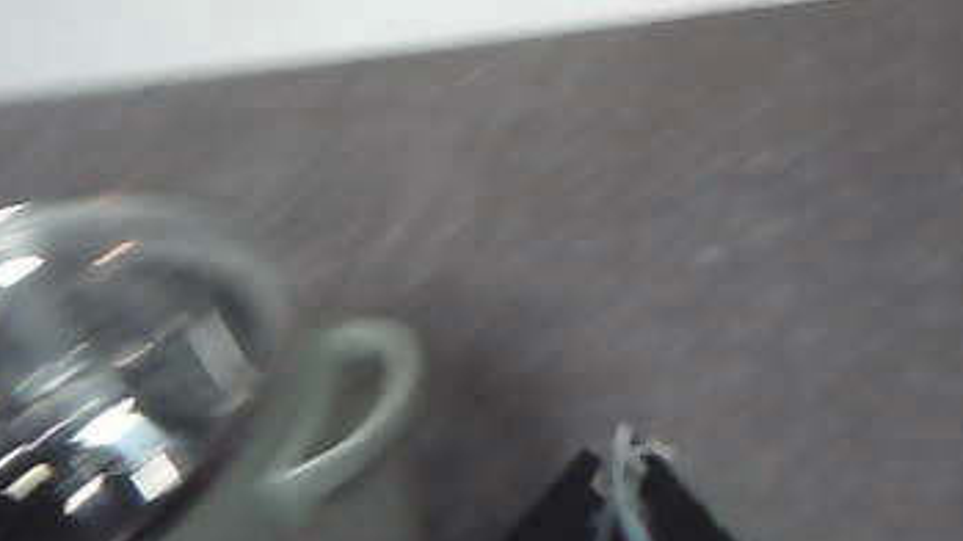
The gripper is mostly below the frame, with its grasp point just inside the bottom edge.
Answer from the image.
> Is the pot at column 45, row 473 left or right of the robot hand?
Left.
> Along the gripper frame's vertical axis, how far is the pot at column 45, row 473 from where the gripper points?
Down by 18.7 centimeters.
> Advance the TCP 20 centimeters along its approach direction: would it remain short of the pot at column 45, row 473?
Yep.
